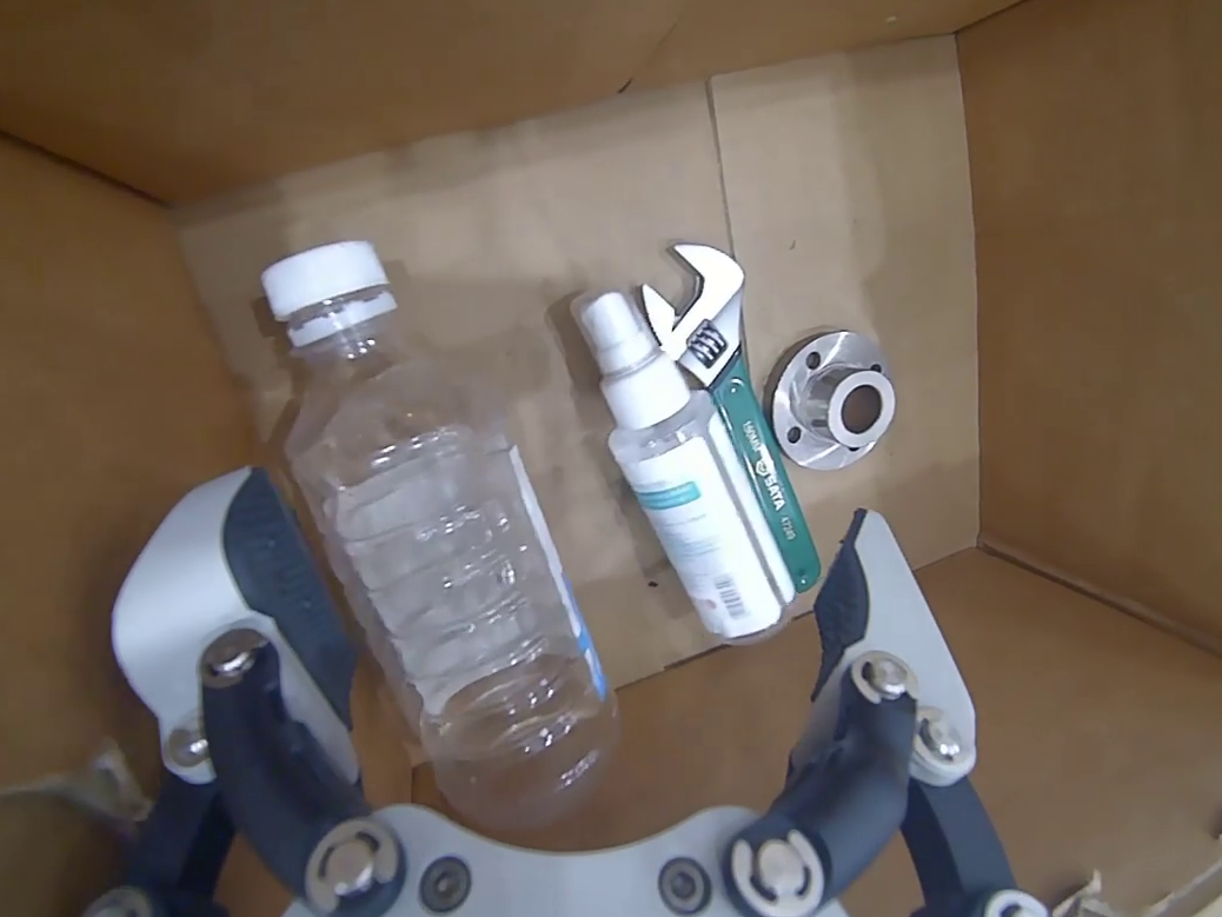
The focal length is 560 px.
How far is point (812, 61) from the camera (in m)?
0.177
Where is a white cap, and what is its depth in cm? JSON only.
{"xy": [645, 390], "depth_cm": 18.0}
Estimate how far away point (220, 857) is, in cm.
7.7
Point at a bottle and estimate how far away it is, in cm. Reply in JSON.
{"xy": [671, 445], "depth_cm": 18.5}
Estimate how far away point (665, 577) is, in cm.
22.7
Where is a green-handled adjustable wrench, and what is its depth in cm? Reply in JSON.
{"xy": [703, 338], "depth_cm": 18.8}
